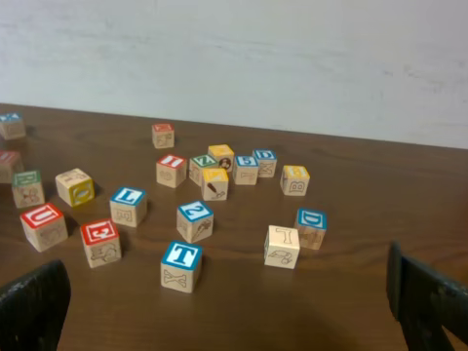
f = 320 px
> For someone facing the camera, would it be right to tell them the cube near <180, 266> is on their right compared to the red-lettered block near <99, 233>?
no
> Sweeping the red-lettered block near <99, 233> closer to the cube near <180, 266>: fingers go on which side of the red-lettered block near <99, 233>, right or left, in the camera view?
left
